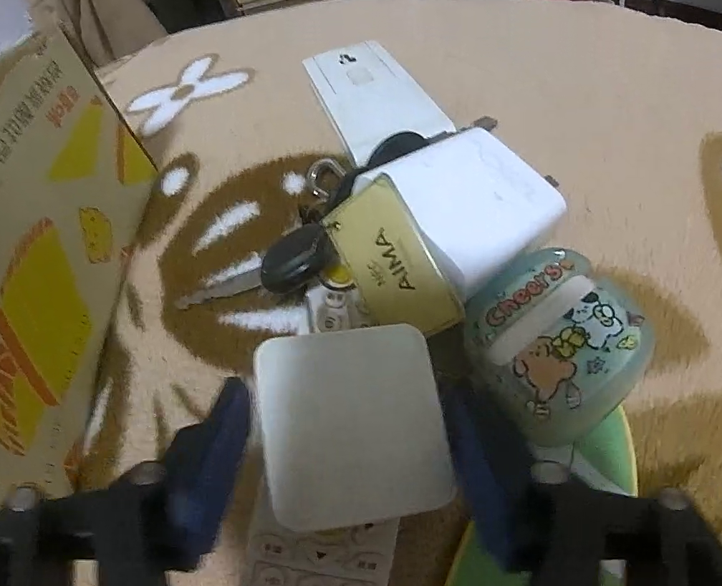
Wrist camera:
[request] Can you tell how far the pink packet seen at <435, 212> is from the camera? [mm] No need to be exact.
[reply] Pink packet not visible.
[request] Does the photo show a white square box? Reply YES or NO.
[reply] YES.
[request] What distance separates the yellow fob marked AIMA from the camera? [mm] No need to be exact.
[reply] 131
[request] Find a flat white case and give the pixel.
[reply] <370, 94>
[request] Taking depth into account, what's the distance between the spot at <341, 16> and the spot at <423, 22>? [mm] No need to be exact.
[reply] 71
